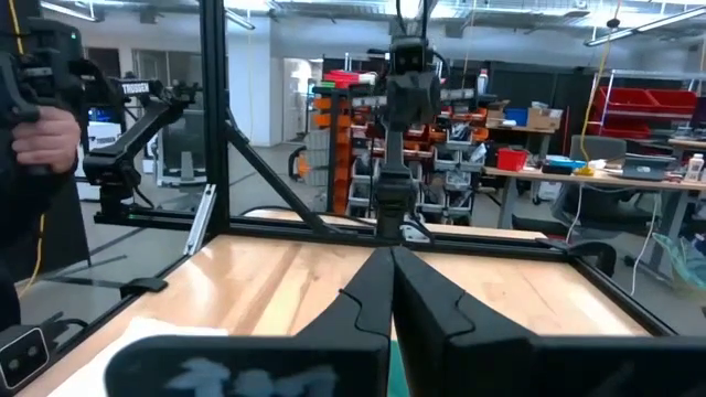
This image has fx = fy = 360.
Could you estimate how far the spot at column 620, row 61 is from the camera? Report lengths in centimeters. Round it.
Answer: That's 376 centimeters.
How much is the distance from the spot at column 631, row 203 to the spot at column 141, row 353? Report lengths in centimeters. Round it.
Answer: Estimated: 335 centimeters.
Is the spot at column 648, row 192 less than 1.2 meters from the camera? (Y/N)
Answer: N.
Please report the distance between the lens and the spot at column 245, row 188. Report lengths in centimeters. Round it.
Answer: About 363 centimeters.
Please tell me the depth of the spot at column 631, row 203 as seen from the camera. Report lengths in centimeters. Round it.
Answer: Somewhere near 265 centimeters.
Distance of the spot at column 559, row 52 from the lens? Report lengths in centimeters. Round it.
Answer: Roughly 375 centimeters from the viewpoint.
